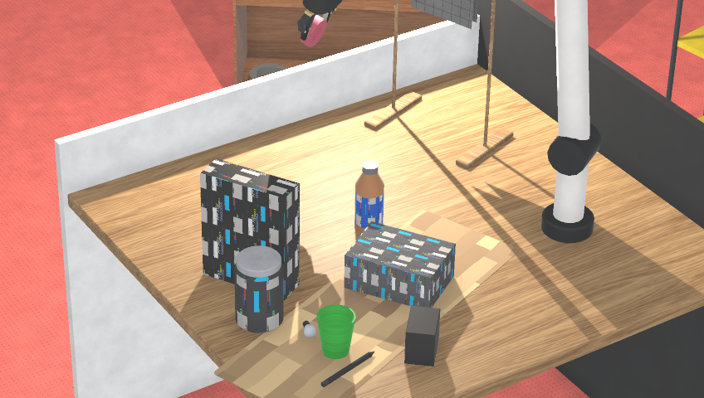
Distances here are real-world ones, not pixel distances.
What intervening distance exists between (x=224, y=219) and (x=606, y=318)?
2.316 feet

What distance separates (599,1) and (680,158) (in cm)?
210.9

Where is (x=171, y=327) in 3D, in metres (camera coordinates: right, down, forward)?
(-0.380, 0.272, 4.214)

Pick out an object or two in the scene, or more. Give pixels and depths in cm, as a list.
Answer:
- pen (347, 369): 343.6 cm

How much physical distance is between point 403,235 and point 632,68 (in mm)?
2049

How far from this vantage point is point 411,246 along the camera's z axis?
11.905 ft

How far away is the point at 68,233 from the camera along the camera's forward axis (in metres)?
3.937

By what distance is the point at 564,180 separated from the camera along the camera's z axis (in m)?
3.724

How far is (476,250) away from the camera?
3750 mm

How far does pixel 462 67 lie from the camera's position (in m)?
4.316

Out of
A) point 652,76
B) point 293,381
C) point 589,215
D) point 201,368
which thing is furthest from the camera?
point 652,76

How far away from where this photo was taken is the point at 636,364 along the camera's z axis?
415.4 cm

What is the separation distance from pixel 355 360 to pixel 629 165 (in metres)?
0.822

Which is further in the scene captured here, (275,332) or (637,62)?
(637,62)

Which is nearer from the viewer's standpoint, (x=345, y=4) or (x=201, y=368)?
(x=201, y=368)

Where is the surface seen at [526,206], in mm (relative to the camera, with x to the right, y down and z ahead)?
(338, 15, 3877)

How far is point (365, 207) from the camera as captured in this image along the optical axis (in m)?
3.754

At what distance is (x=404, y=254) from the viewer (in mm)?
3609
